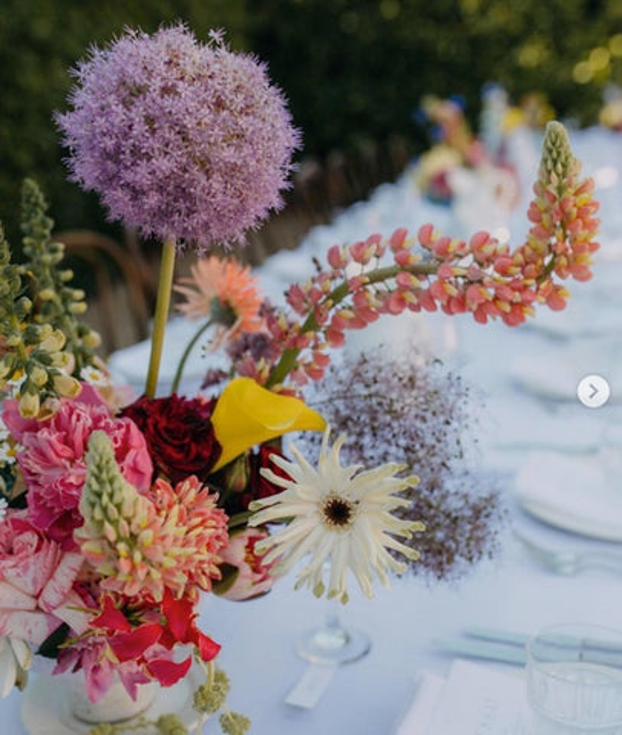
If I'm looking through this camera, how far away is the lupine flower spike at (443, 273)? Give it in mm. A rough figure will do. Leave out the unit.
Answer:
946
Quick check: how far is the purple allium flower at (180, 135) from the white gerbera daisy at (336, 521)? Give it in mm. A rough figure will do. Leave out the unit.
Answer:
224
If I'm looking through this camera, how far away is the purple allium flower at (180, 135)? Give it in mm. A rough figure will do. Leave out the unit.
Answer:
880
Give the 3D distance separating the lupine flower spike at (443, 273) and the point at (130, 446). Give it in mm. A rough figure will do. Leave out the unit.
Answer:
211
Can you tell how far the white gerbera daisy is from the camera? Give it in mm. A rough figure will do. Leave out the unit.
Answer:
874
